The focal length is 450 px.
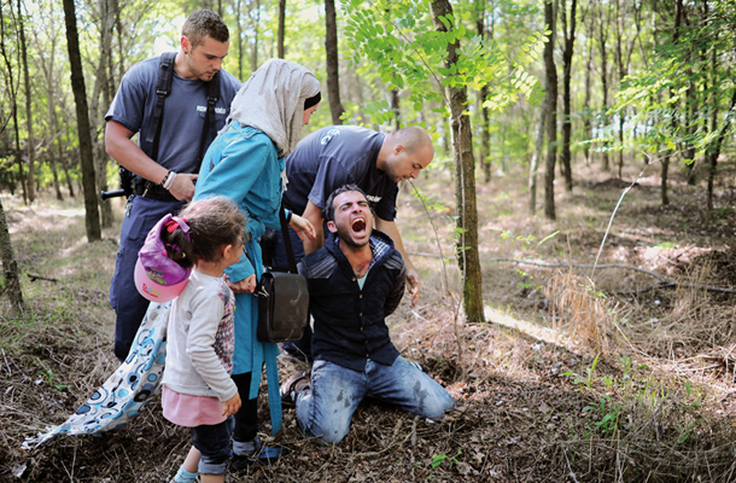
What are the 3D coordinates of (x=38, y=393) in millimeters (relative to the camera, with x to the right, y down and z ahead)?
(-2248, 1032, 3066)

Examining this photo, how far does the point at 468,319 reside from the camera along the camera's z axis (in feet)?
13.8

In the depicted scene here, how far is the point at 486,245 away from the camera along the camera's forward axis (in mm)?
8891

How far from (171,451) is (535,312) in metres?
4.05

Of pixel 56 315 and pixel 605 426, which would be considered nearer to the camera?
pixel 605 426

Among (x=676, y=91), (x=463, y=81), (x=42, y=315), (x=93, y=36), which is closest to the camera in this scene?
(x=463, y=81)

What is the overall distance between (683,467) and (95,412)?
3.14 m

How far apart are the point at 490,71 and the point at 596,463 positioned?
2516mm

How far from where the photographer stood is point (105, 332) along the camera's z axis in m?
4.05

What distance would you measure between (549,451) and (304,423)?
4.84 ft

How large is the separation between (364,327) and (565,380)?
1.54 m

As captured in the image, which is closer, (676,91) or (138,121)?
(138,121)

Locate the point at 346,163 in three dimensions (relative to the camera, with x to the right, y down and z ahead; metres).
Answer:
(-0.15, -0.56, 3.23)

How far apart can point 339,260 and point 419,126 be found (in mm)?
1181

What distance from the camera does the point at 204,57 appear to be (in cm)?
269

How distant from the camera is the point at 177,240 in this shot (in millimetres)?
1951

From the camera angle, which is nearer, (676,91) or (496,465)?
(496,465)

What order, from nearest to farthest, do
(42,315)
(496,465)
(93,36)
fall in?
(496,465)
(42,315)
(93,36)

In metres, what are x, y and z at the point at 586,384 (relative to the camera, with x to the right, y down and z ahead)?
(1.53, 1.00, 3.15)

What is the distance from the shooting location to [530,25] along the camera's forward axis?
595 inches

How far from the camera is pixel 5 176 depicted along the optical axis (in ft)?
73.8

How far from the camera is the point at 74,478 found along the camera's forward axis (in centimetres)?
247

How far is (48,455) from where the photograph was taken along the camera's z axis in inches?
99.3
